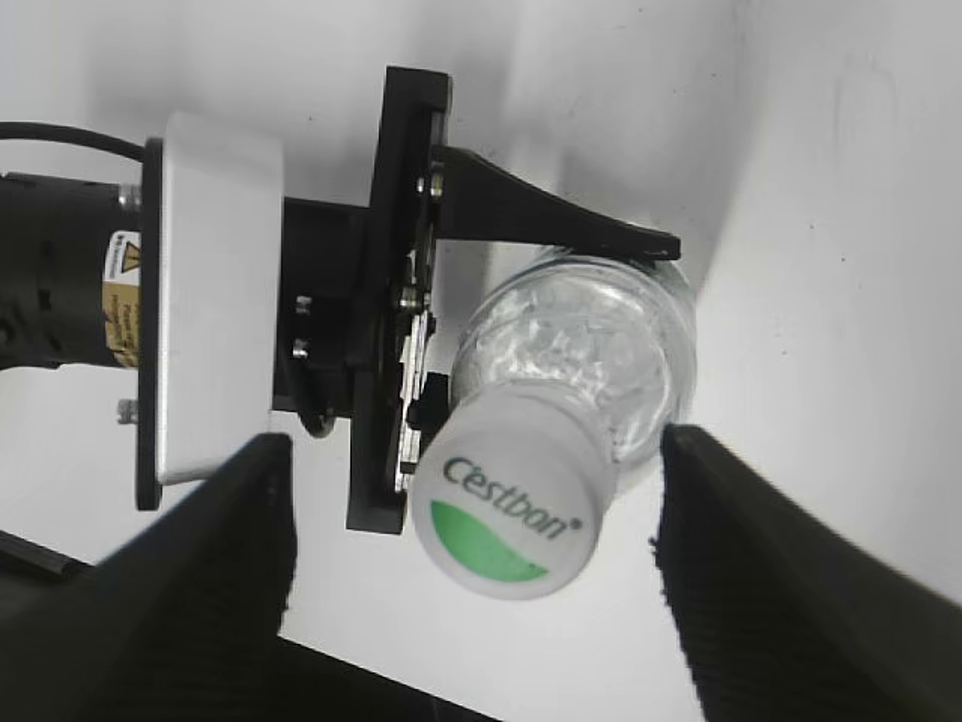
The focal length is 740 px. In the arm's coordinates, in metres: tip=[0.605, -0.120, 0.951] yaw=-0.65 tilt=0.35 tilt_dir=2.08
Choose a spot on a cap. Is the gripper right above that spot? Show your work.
Cap: at (516, 509)
Where the gripper would land: (477, 487)
Error right in the picture ~ 0.007 m
Error up in the picture ~ -0.001 m
Picture right, in the arm's axes = (cos(yaw), sin(yaw)) = (cos(-0.65), sin(-0.65)) = (0.796, -0.605)
Picture up, in the arm's axes = (-sin(yaw), cos(yaw)) = (0.605, 0.796)
Move = error right * picture right + error up * picture up = 0.007 * (0.796, -0.605) + (-0.001) * (0.605, 0.796) = (0.005, -0.005) m
Target = tip + move = (0.605, -0.120) + (0.005, -0.005) = (0.610, -0.125) m
Distance to move = sqrt(0.005**2 + (-0.005)**2) = 0.007 m
Lined up (within 0.02 m)? 0.007 < 0.02, so yes
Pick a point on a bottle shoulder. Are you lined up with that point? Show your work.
Bottle shoulder: at (580, 345)
Where the gripper would land: (477, 487)
Error right in the picture ~ 0.008 m
Error up in the picture ~ 0.010 m
Picture right, in the arm's axes = (cos(yaw), sin(yaw)) = (cos(-0.65), sin(-0.65)) = (0.796, -0.605)
Picture up, in the arm's axes = (-sin(yaw), cos(yaw)) = (0.605, 0.796)
Move = error right * picture right + error up * picture up = 0.008 * (0.796, -0.605) + 0.010 * (0.605, 0.796) = (0.012, 0.003) m
Target = tip + move = (0.605, -0.120) + (0.012, 0.003) = (0.617, -0.117) m
Distance to move = sqrt(0.012**2 + 0.003**2) = 0.012 m
Lined up (within 0.02 m)? 0.012 < 0.02, so yes
